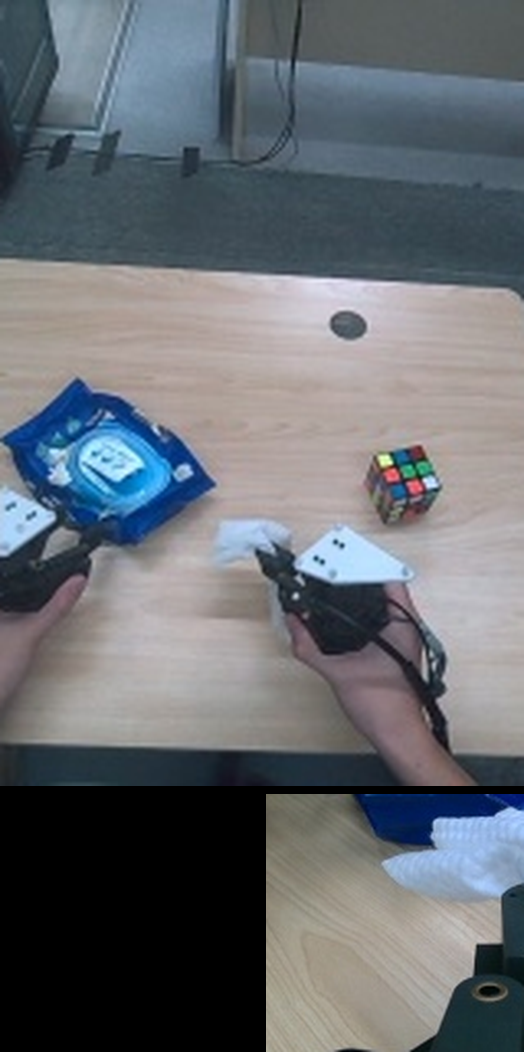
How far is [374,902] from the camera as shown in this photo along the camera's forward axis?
0.757 feet

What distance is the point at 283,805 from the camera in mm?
297

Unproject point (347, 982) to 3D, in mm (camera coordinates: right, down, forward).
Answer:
(-18, 25, 204)

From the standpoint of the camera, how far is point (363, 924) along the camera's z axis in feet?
0.731

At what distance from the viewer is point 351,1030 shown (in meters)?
0.190

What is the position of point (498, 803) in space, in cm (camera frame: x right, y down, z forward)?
(5.2, -6.1, 22.1)

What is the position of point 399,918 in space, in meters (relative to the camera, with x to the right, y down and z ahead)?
(0.003, -0.002, 0.221)

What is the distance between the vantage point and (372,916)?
22.5cm

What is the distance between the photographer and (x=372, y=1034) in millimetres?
187

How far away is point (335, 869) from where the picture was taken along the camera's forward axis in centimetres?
25.1

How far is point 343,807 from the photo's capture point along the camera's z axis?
285mm

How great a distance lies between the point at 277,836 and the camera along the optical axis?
279 millimetres

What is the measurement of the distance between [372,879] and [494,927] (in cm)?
7.1
